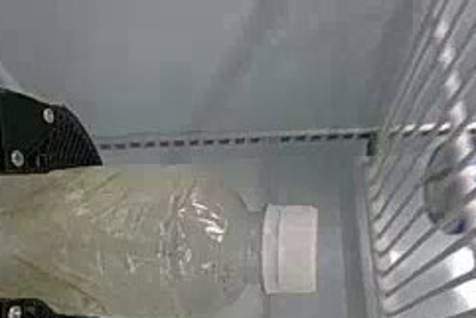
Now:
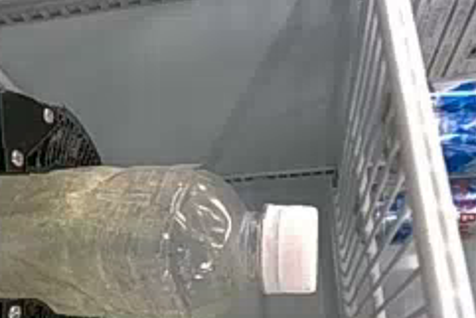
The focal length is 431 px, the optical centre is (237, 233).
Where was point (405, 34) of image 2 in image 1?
out of view
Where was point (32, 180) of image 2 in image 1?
moved
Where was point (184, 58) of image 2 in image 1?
out of view
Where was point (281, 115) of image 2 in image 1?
[318, 35]
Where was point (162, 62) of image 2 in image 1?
out of view
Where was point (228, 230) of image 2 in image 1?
moved
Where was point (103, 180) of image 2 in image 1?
moved
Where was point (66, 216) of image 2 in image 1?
moved
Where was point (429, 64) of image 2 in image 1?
out of view
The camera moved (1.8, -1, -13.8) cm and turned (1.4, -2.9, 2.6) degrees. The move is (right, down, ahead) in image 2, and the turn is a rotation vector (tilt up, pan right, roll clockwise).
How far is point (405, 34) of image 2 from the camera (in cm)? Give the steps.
Same point in image 1: out of view, so can't triangulate
Depth ≈ 19.3 cm
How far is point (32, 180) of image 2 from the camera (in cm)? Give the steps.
Same point in image 1: it moved, so can't triangulate
Depth ≈ 14.6 cm
